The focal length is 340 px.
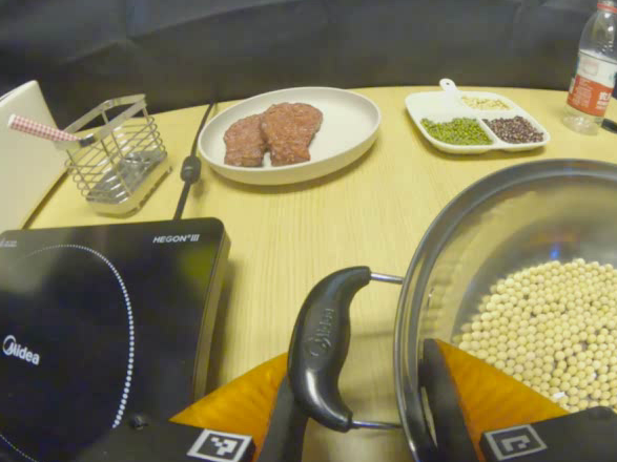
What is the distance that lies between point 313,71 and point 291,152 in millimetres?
236

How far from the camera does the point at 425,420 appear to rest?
3.89 inches

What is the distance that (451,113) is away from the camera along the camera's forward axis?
37.4 centimetres

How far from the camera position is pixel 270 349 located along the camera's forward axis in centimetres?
21.2

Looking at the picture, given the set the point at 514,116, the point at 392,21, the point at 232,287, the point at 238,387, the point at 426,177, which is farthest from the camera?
the point at 392,21

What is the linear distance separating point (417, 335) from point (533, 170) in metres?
0.150

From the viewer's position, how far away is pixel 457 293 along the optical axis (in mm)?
187

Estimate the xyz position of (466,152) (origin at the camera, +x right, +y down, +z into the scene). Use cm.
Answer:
(17.2, -9.7, 33.0)

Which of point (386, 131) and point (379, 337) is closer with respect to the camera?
point (379, 337)

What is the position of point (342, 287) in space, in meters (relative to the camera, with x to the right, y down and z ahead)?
(0.014, 0.029, 0.148)

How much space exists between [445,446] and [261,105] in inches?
18.85

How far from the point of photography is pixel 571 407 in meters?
0.127

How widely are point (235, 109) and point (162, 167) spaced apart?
14.5 cm

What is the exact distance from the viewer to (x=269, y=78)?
50.0 cm

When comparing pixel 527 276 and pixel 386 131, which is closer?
pixel 527 276

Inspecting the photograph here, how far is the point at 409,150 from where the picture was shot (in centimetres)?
35.6

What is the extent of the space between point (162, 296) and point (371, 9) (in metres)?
0.504

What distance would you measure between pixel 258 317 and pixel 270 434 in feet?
0.479

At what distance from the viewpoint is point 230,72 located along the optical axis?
0.492 m

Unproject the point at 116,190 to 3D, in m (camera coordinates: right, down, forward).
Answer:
(-0.217, -0.045, 0.330)

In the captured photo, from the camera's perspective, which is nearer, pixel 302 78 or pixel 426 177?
pixel 426 177

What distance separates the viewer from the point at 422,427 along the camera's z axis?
0.095m

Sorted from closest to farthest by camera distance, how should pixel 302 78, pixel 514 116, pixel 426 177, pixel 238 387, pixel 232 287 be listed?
pixel 238 387 < pixel 232 287 < pixel 426 177 < pixel 514 116 < pixel 302 78
